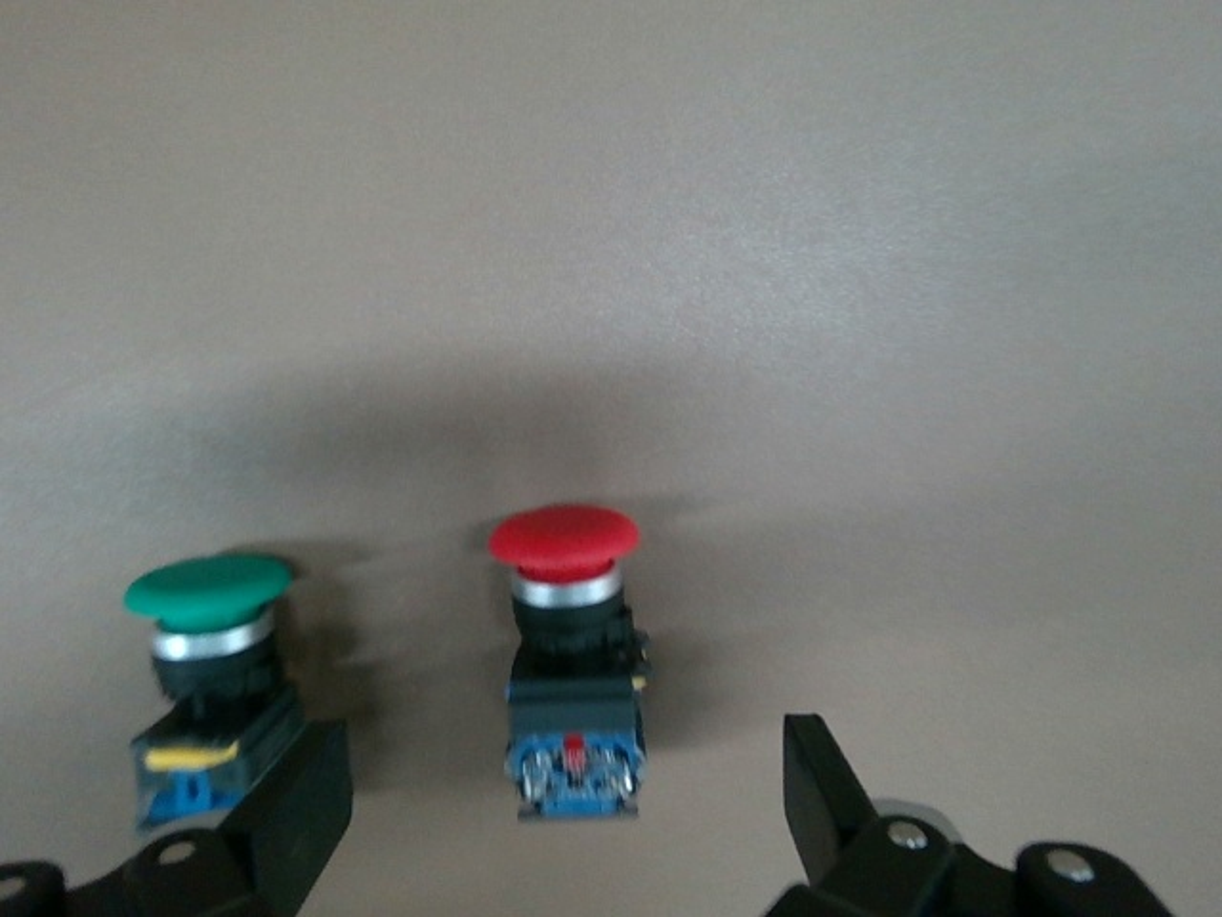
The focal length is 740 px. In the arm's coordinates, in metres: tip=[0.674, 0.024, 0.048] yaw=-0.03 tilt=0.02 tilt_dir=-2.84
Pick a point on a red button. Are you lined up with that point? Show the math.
Red button: at (569, 543)
Going straight down, the gripper lands at: (575, 677)
Gap right in the picture ≈ 0.000 m
Gap up in the picture ≈ 0.036 m
Picture right, in the arm's axes = (cos(yaw), sin(yaw)) = (cos(-0.03), sin(-0.03)) = (1.000, -0.030)
Picture up, in the arm's axes = (-sin(yaw), cos(yaw)) = (0.030, 1.000)
Move = gap right * picture right + gap up * picture up = 0.000 * (1.000, -0.030) + 0.036 * (0.030, 1.000) = (0.001, 0.036) m
Goal = tip + move = (0.674, 0.024) + (0.001, 0.036) = (0.675, 0.060) m
Distance to move = sqrt(0.001^2 + 0.036^2) = 0.036 m
Lined up (within 0.02 m)? 0.036 >= 0.02, so no
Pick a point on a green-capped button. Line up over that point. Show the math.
Green-capped button: at (205, 593)
Going straight down, the gripper lands at: (575, 677)
Gap right in the picture ≈ -0.094 m
Gap up in the picture ≈ 0.024 m
Picture right, in the arm's axes = (cos(yaw), sin(yaw)) = (cos(-0.03), sin(-0.03)) = (1.000, -0.030)
Picture up, in the arm's axes = (-sin(yaw), cos(yaw)) = (0.030, 1.000)
Move = gap right * picture right + gap up * picture up = -0.094 * (1.000, -0.030) + 0.024 * (0.030, 1.000) = (-0.093, 0.027) m
Goal = tip + move = (0.674, 0.024) + (-0.093, 0.027) = (0.581, 0.051) m
Distance to move = sqrt((-0.093)^2 + 0.027^2) = 0.097 m
Lined up before the move (within 0.02 m)? 0.097 >= 0.02, so no
